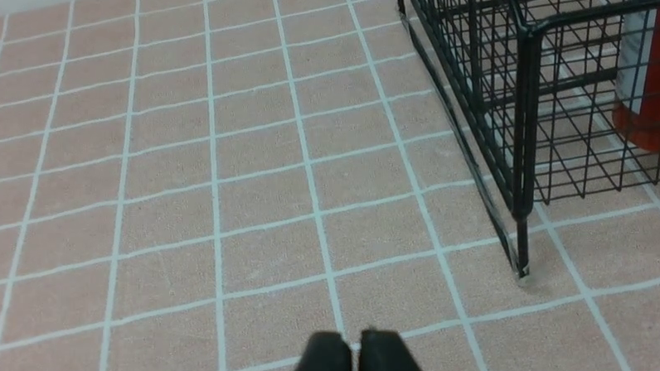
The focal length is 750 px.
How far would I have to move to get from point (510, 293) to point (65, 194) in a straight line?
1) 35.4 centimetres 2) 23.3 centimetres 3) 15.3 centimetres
2) 23.3 centimetres
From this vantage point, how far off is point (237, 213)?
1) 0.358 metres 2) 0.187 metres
1) 0.358 metres
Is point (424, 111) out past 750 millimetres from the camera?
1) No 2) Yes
1) No
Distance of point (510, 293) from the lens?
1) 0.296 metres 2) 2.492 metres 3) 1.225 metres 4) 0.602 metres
1) 0.296 metres
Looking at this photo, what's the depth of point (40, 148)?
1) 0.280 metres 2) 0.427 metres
2) 0.427 metres
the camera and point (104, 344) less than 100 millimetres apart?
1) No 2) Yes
1) No
